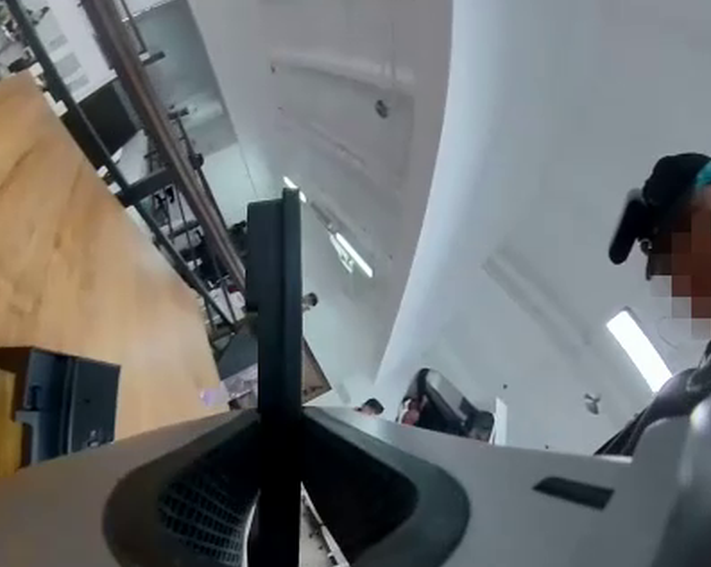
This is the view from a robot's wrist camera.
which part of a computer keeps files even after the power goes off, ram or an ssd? the ssd
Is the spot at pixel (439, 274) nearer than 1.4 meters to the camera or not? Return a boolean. False
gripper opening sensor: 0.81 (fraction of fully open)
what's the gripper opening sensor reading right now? the gripper opening reads 0.81 of fully open.
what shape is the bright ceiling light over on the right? a long thin rectangle
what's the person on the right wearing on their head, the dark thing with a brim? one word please cap
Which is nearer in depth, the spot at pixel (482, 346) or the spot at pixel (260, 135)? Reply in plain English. It's the spot at pixel (482, 346).
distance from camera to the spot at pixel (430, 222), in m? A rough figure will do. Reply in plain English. The depth is 1.7 meters.
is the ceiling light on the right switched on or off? it's switched on.
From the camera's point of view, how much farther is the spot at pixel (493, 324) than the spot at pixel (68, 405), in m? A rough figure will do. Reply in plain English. By about 3.2 meters.
